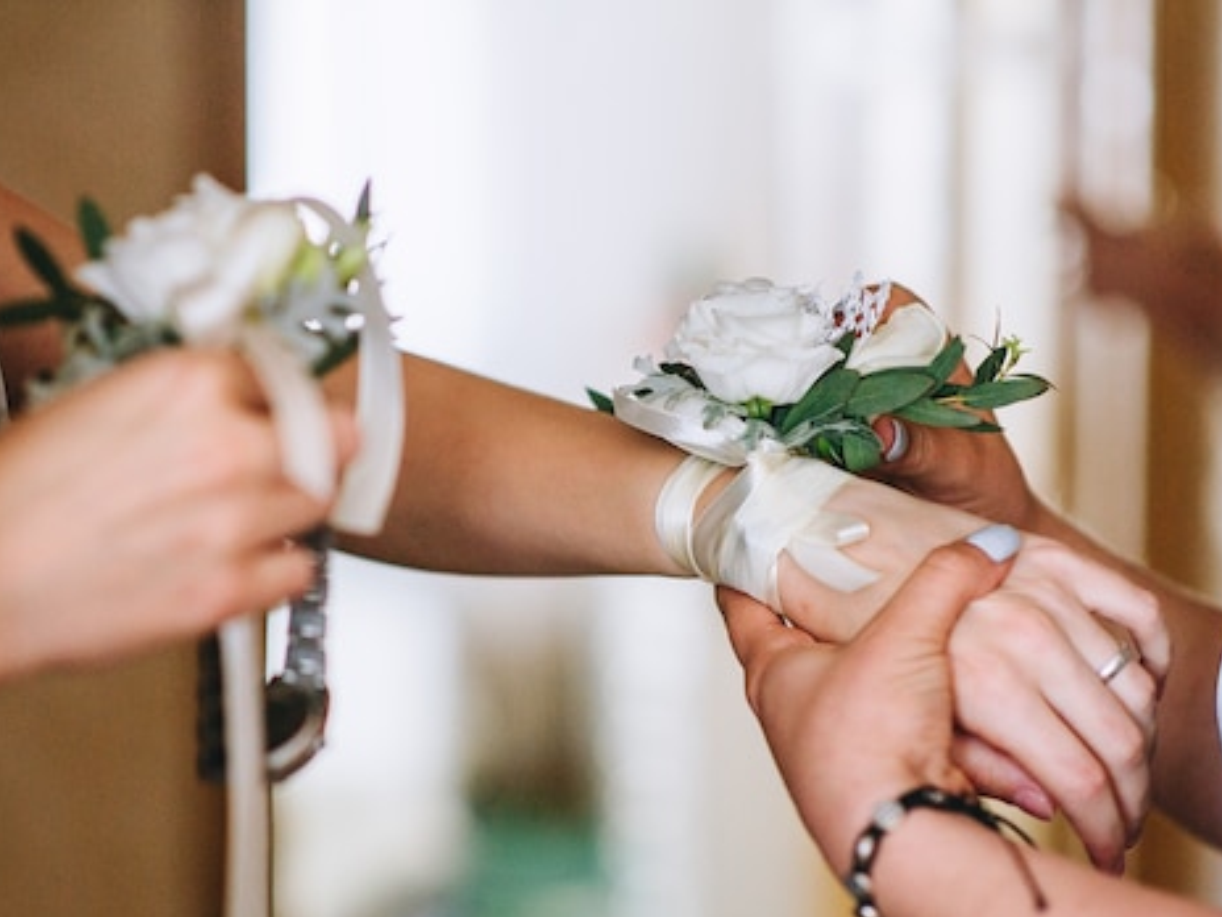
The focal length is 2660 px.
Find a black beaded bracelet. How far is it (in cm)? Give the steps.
Position in the image: (894, 820)
Endpoints: (851, 894), (991, 812)
Span in pixels = sqrt((991 - 851)^2 + (894 - 812)^2) = 162 px
Actual span: about 4.8 cm
Distance = focal length * actual span / span in pixels = 2660 * 4.8 / 162 = 78.8 cm
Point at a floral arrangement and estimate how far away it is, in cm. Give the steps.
Position in the image: (812, 375)
Endpoints: (591, 391), (1044, 380)
Span in pixels = sqrt((1044 - 591)^2 + (391 - 380)^2) = 453 px
Actual span: about 15.1 cm
Distance = focal length * actual span / span in pixels = 2660 * 15.1 / 453 = 88.7 cm
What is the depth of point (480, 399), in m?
0.963
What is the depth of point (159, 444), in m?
0.674
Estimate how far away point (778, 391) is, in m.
0.878
